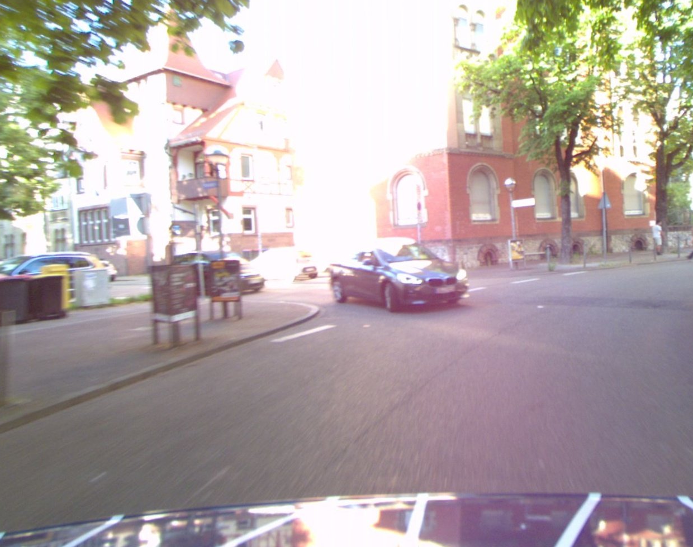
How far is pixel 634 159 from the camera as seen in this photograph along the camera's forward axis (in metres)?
26.3

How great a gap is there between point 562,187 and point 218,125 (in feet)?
78.4

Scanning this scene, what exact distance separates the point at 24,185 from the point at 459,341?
23547 mm

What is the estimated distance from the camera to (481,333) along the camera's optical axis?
330 inches

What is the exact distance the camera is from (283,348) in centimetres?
870

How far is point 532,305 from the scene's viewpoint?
10.9m

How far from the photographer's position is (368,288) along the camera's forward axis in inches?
459

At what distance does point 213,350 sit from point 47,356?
260 cm

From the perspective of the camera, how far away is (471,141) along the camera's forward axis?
22325 mm

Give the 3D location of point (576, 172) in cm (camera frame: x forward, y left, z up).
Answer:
(2549, -1253, 539)

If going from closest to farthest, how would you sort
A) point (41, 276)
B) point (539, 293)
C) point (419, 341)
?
point (419, 341) → point (539, 293) → point (41, 276)

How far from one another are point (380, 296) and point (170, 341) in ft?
13.9

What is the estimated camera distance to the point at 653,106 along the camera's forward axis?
2147 centimetres

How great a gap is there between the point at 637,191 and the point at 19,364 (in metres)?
28.9

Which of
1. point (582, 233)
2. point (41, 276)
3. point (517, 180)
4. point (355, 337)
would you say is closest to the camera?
point (355, 337)

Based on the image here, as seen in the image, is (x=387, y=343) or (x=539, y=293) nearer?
(x=387, y=343)

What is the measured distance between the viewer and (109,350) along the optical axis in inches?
367

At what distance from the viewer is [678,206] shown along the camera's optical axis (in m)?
30.6

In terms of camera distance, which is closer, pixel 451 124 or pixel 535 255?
pixel 451 124

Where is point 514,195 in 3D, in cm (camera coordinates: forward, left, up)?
(2355, -836, 380)

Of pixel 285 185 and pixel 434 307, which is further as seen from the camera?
pixel 285 185

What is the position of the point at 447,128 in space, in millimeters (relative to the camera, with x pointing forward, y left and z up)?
(21666, -4656, 6427)

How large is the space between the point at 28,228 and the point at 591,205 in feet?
144
